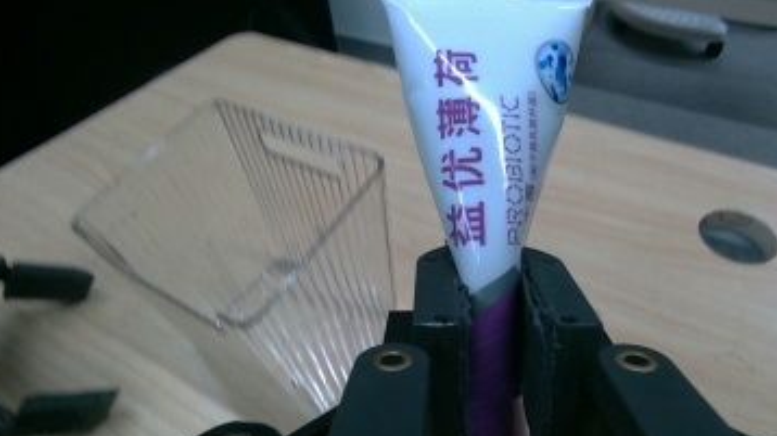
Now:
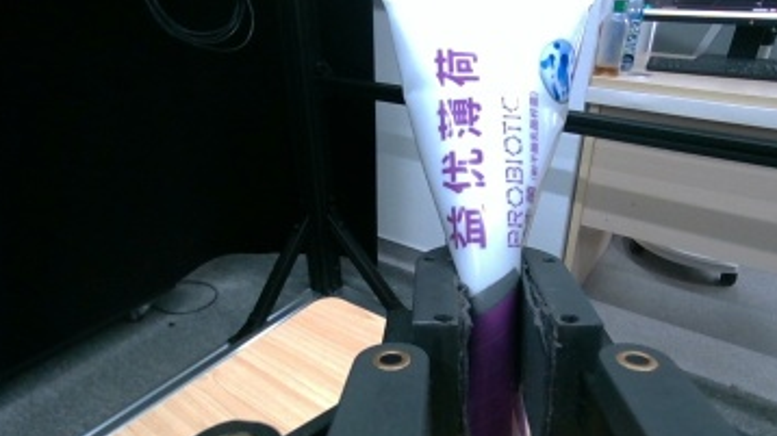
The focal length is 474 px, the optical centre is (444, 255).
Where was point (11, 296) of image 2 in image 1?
out of view
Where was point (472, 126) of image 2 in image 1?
moved
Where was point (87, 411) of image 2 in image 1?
hidden
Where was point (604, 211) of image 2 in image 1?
out of view
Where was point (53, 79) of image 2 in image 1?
out of view
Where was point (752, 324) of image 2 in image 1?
[730, 94]
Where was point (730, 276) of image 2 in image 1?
[717, 46]
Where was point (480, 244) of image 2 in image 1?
moved
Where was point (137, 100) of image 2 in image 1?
out of view
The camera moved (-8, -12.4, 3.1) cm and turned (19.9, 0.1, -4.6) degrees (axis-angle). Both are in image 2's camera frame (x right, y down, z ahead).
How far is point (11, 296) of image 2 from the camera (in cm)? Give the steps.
In image 1: out of view, so can't triangulate
Depth by eye: about 108.9 cm
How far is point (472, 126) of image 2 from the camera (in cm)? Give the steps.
In image 1: it moved, so can't triangulate
Depth by eye: about 8.4 cm
